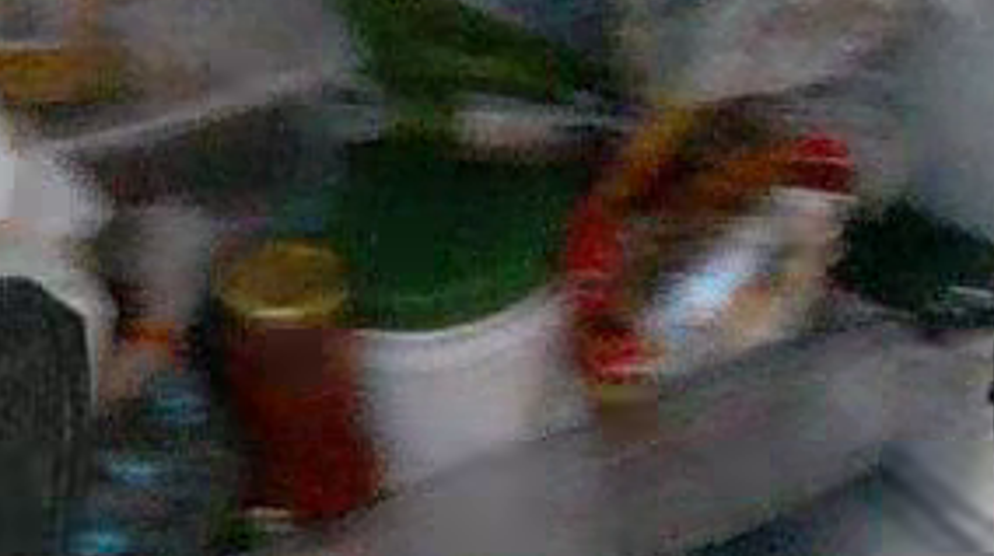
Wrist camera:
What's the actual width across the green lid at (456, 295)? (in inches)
approximately 3 in
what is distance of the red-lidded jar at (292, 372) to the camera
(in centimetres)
approximately 45 cm
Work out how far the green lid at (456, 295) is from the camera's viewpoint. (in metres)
approximately 0.47 m
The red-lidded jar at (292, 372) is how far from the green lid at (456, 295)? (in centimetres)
approximately 6 cm
